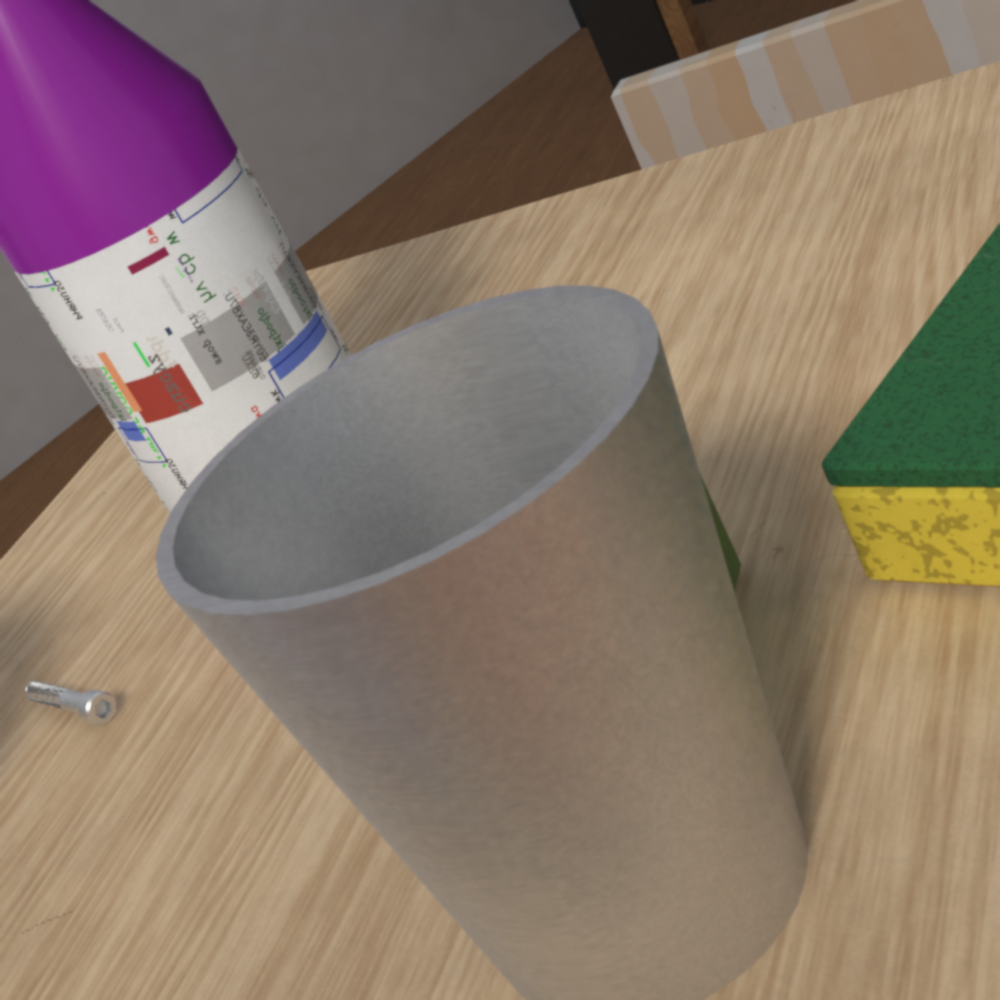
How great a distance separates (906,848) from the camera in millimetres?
281

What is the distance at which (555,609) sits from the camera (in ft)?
0.743

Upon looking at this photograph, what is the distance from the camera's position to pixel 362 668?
227 mm

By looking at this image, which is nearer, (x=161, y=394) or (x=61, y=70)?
(x=61, y=70)

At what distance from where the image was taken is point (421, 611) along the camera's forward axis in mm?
220

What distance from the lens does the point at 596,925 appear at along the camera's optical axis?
10.21 inches

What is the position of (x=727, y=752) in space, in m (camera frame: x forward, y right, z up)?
(0.258, 0.036, -0.040)

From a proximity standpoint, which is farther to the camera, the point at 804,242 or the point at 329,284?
the point at 329,284

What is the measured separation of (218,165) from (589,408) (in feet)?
0.519

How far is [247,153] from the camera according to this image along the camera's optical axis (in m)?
3.436

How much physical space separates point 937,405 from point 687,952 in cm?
12.8

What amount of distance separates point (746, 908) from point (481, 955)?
5.9 cm

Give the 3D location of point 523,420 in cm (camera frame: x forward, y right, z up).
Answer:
(29.2, 0.4, 1.4)

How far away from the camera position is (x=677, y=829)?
0.254 metres

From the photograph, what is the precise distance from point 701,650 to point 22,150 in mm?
220

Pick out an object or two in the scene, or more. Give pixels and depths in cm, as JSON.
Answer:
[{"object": "bolt", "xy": [75, 701], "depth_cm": 44.7}]

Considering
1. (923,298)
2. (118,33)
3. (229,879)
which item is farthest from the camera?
(923,298)

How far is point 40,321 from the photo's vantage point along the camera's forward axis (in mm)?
3153
